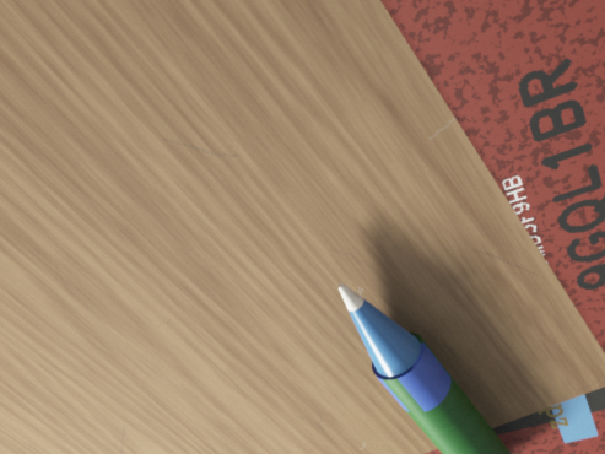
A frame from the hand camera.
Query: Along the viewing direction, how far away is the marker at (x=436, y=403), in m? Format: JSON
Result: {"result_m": 0.180}
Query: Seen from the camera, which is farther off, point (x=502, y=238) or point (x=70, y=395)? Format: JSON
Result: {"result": "point (x=70, y=395)"}
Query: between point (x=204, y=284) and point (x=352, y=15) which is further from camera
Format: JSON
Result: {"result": "point (x=204, y=284)"}
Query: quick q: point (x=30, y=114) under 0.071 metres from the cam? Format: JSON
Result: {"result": false}
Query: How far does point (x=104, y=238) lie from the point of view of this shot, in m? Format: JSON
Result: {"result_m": 0.172}
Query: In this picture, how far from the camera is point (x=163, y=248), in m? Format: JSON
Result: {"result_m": 0.173}
